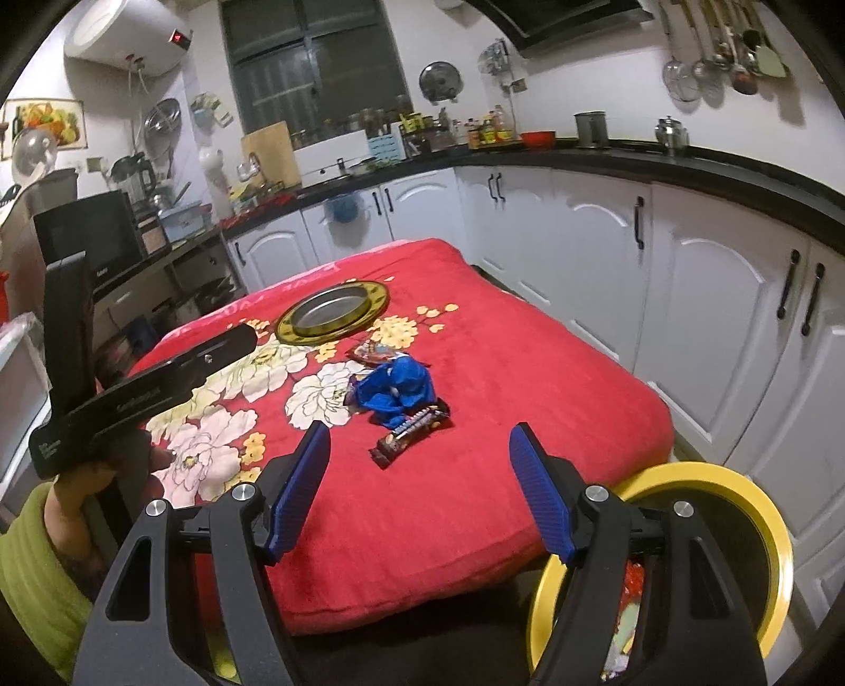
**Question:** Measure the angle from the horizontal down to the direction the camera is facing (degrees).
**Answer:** 35

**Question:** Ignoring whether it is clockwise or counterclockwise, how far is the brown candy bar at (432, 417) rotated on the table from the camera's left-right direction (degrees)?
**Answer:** 36

